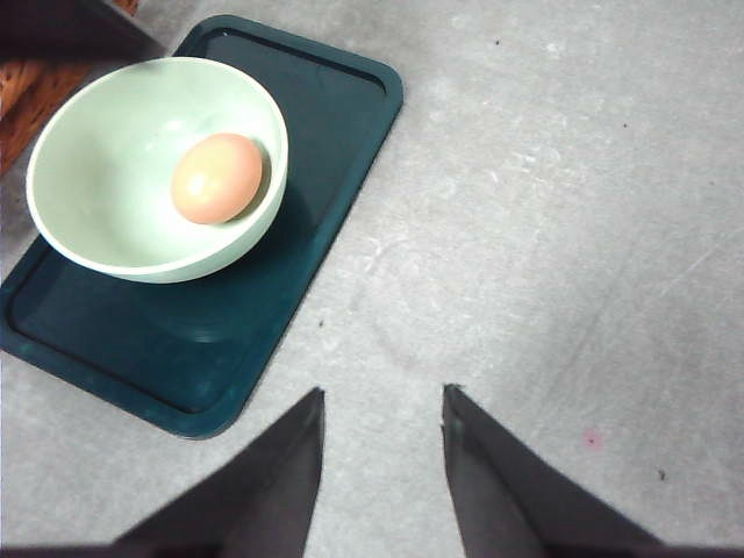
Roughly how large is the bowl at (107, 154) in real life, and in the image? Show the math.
Actual size ~ 13.2 cm
Edge pixels: (28, 169), (286, 169)
Size in the image = 286 - 28 = 258 px
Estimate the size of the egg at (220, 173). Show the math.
Actual size ~ 5.8 cm
Edge pixels: (181, 213), (252, 142)
Size in the image = sqrt((252 - 181)**2 + (213 - 142)**2) = 100 px
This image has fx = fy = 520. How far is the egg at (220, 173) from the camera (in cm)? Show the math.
Depth = focal length * actual size / size in the image = 520 * 5.8 / 100 = 30.2 cm
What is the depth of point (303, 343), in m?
0.300
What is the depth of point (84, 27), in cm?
20.9
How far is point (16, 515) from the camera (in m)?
0.269
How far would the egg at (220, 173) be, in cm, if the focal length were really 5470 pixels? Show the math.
Depth = focal length * actual size / size in the image = 5470 * 5.8 / 100 = 317.3 cm
